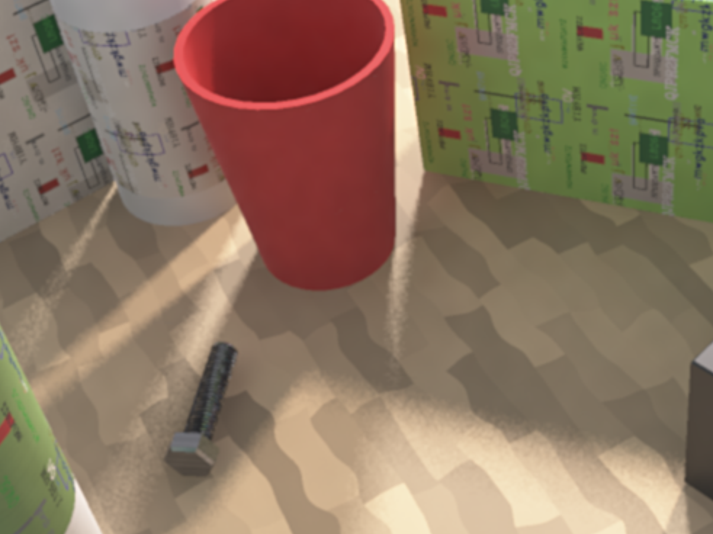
I'm wondering how far the cup at <311, 147> is from the box at <651, 50>.
A. 121 mm B. 531 mm C. 198 mm D. 324 mm
A.
What's the straight distance from the point at <212, 171> over to the point at <82, 505>?
A. 77 mm B. 162 mm C. 730 mm D. 344 mm
B.
How far off is the point at <128, 135> from whoever took this picture?
A. 1114 mm B. 755 mm C. 512 mm
C.
What's the depth to the cup at <311, 147>?
A. 827 mm B. 2845 mm C. 446 mm D. 1534 mm
C.
Camera distance of the box at <651, 50>?
A. 798 mm B. 457 mm
B.
